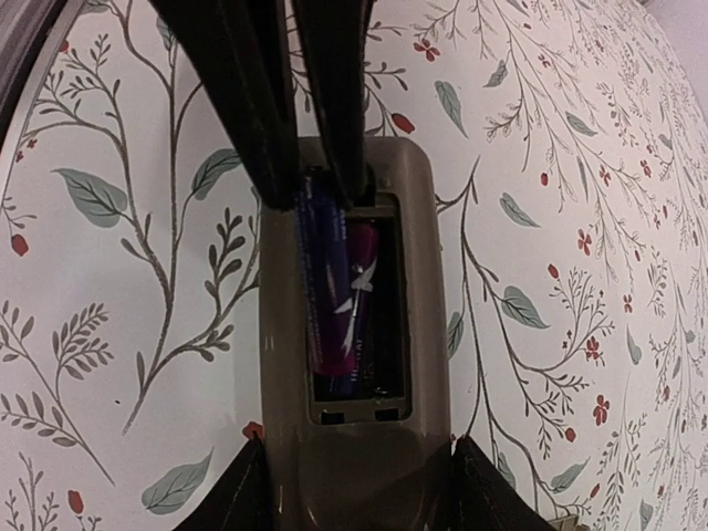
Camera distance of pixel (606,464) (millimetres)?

Depth: 160 mm.

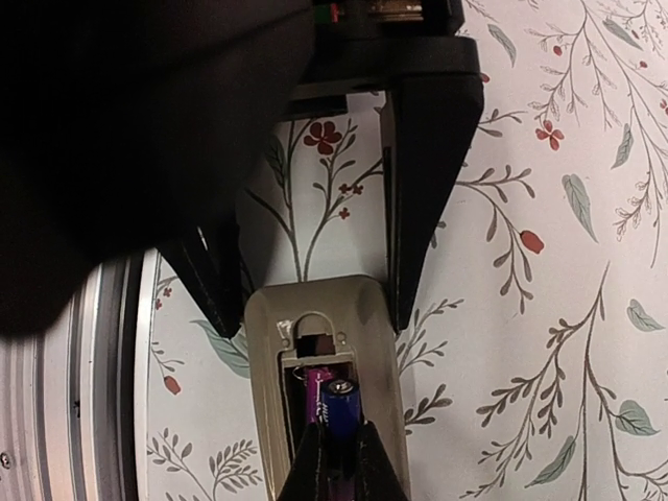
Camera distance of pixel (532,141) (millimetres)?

Depth: 137 mm.

